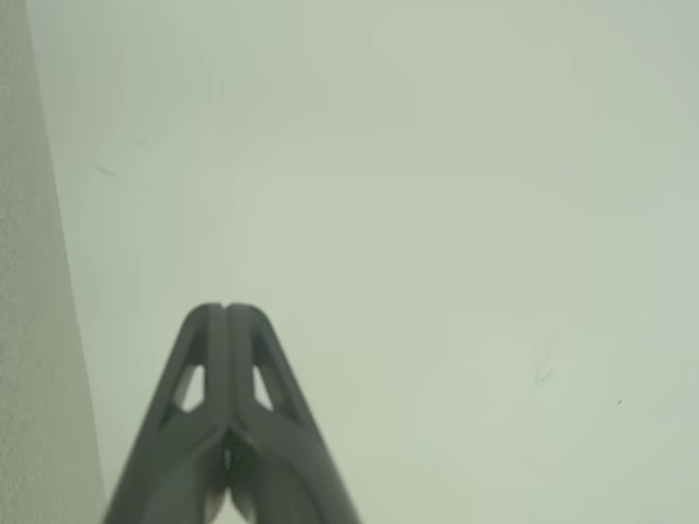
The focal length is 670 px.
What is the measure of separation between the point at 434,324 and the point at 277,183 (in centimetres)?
20.5

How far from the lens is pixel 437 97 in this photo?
1.943 ft

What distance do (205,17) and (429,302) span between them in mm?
329

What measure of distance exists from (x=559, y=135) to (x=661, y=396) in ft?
1.01

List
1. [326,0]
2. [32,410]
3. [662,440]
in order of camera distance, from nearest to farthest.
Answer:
[32,410], [326,0], [662,440]

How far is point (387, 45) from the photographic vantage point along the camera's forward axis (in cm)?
57.9

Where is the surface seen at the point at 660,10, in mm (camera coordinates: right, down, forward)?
(230, -190, 566)

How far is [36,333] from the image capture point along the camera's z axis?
14.48 inches

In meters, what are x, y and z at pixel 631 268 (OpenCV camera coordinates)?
(0.251, 0.007, 0.664)

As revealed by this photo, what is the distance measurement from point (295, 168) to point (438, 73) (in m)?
0.14

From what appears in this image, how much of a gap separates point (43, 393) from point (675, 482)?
694 mm

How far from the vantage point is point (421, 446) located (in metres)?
0.73

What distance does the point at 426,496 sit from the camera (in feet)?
2.52

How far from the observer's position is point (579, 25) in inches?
22.61

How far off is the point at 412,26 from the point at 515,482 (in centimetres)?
49.7

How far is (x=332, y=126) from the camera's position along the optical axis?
59.8 cm

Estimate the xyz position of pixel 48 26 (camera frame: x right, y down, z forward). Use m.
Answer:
(-0.253, -0.204, 0.536)

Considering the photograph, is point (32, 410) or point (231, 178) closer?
point (32, 410)

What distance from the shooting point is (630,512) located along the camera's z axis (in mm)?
807

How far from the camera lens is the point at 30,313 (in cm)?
35.7

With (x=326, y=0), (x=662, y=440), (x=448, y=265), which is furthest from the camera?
(x=662, y=440)

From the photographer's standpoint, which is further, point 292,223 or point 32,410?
point 292,223
